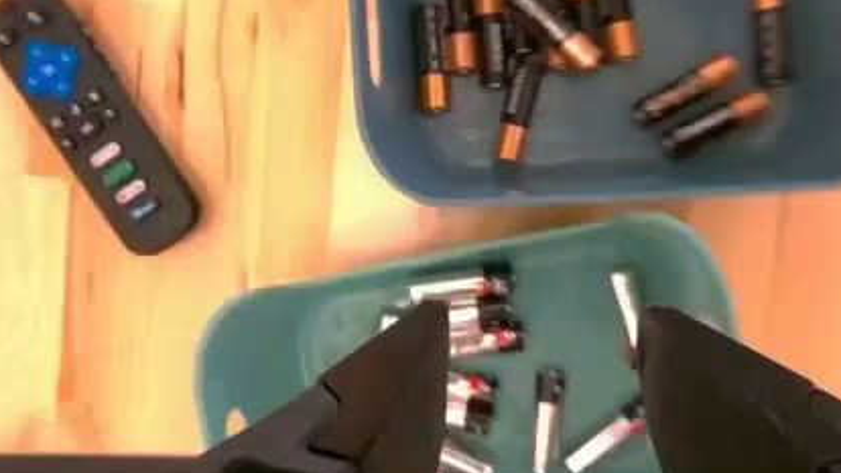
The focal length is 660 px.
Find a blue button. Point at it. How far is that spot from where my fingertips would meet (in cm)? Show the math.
Where the fingertips would meet: pixel (550, 338), depth ~ 11.0 cm
Blue button: pixel (51, 72), depth ~ 30.0 cm
Forward = object depth - fingertip depth = 30.0 - 11.0 = 19.0 cm
Right of the fingertips ~ -21.2 cm
Down from the fingertips ~ -8.9 cm
Distance = sqrt(forward**2 + right**2 + down**2) = sqrt(19.0**2 + (-21.2)**2 + (-8.9)**2) = 29.8 cm
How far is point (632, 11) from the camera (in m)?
0.309
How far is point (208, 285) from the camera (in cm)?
32.7
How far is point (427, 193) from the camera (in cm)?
25.3
